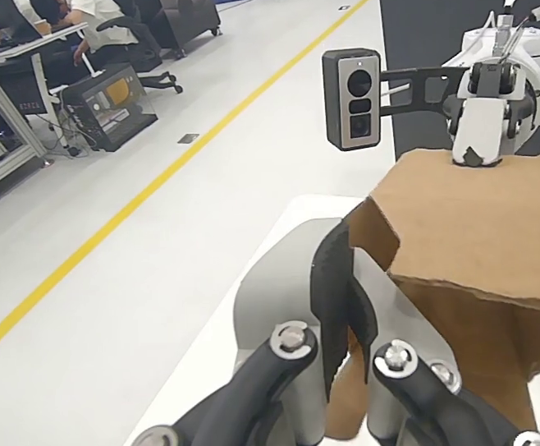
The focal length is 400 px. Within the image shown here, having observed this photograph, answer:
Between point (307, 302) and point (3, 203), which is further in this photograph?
point (3, 203)

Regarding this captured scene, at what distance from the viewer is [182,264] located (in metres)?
1.801

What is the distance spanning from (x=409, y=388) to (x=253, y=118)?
9.033ft

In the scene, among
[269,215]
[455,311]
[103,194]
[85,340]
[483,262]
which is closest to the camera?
[483,262]

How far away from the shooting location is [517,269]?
9.5cm

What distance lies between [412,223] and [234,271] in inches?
61.49

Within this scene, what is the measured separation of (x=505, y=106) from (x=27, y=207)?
292.6 centimetres

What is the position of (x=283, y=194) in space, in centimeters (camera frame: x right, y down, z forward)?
(6.9, -14.1, 197.7)

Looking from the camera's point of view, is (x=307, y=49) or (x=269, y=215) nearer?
(x=269, y=215)

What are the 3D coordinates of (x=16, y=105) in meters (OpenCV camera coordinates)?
(-1.731, -0.802, 3.028)

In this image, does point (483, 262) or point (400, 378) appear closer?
point (400, 378)

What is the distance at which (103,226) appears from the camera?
87.08 inches

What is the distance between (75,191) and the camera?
262.6cm

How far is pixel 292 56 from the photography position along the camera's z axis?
3479 millimetres

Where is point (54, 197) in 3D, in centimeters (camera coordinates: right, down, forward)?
(-130.3, -15.0, 263.9)

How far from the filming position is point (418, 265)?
0.348 feet

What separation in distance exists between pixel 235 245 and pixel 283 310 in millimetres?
1700

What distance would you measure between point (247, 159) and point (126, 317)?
109.7 centimetres

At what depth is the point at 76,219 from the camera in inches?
92.81

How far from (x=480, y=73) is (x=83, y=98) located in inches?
116.25

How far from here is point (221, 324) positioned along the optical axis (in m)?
0.597

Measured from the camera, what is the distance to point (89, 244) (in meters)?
2.121

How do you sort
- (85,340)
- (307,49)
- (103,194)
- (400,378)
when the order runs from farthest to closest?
(307,49) → (103,194) → (85,340) → (400,378)
